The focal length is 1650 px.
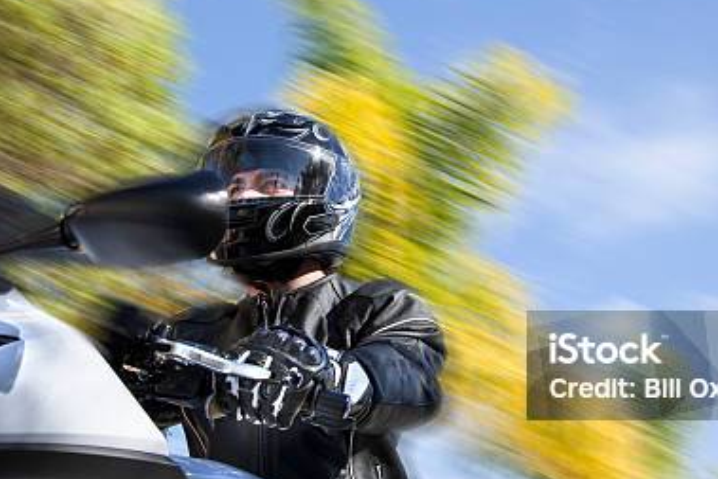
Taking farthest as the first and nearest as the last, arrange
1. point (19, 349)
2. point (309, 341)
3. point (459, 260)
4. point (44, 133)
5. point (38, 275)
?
point (459, 260) → point (44, 133) → point (38, 275) → point (309, 341) → point (19, 349)

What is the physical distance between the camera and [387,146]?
836 cm

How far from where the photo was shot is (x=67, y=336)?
191 centimetres

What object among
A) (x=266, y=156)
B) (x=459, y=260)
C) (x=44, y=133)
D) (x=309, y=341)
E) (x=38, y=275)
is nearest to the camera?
(x=309, y=341)

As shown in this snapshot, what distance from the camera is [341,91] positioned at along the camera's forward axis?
8.38 m

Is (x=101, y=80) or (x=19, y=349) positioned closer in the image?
(x=19, y=349)

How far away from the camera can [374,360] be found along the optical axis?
8.06 feet

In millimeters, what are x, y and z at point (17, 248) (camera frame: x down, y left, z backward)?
(11, 392, -1912)

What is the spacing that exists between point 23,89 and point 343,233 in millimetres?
3753

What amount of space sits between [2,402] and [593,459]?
7.34m

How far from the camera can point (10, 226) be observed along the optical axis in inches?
83.2

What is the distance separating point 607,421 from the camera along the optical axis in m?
9.05

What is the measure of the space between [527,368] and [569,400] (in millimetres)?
546

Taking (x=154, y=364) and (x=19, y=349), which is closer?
(x=19, y=349)

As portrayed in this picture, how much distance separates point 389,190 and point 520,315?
0.98 metres

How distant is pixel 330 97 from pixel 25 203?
6.27m

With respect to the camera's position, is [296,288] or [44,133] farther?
[44,133]

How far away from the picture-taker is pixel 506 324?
843 centimetres

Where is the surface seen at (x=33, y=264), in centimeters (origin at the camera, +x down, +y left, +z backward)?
(3, 43, -220)

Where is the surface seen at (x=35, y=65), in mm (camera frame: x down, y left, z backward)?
(-675, 1254, -6443)

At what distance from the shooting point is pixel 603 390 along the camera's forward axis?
9.10 meters

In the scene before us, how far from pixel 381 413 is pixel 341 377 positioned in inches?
6.2

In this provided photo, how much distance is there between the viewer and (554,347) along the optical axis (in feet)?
28.1
